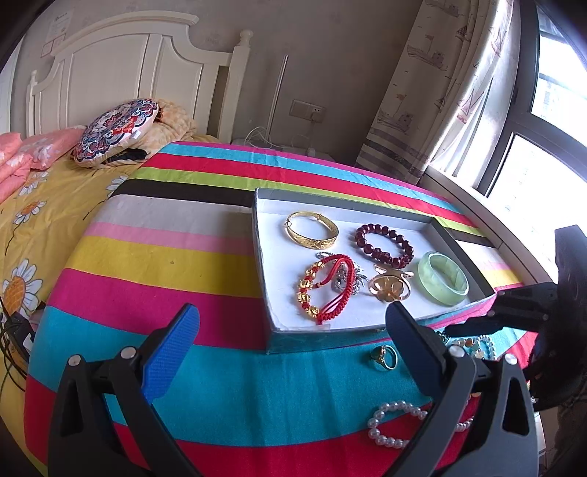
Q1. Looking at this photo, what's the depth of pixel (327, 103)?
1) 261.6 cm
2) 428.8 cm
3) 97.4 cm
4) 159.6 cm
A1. 3

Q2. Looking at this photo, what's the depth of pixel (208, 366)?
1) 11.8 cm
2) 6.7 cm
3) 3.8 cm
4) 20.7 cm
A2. 1

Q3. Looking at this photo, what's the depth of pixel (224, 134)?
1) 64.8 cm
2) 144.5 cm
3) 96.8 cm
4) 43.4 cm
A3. 3

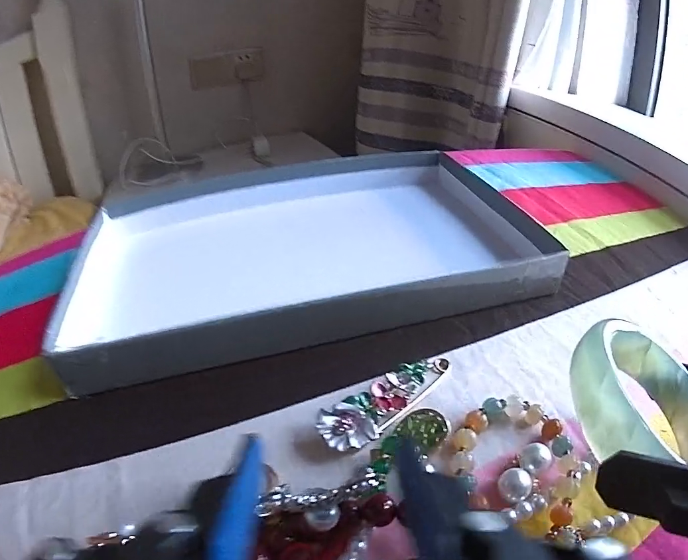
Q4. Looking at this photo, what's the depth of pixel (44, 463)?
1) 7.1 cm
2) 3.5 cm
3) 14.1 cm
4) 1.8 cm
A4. 3

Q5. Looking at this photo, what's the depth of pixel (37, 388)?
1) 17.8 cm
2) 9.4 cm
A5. 1

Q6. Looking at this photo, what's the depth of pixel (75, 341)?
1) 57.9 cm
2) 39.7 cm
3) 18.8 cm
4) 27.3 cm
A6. 3

